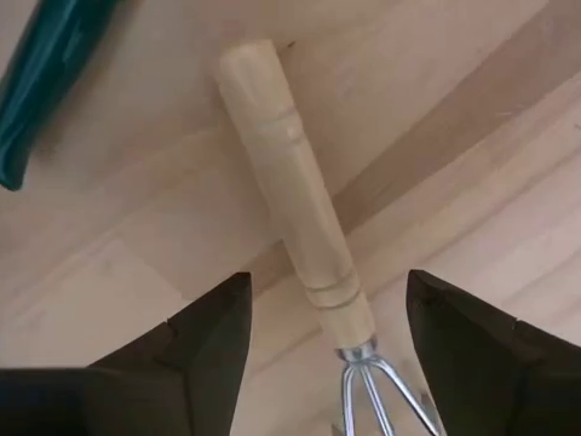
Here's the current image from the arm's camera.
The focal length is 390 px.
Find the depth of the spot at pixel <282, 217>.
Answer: 11.2 centimeters or so.
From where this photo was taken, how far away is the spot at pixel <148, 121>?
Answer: Depth: 11.2 centimeters.
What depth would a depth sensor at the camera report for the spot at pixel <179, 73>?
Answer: The camera is 10.7 centimeters from the spot at pixel <179, 73>.
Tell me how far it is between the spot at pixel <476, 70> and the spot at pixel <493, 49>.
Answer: Close to 0.7 centimeters.
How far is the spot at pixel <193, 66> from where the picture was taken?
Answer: 10.7 centimeters from the camera.
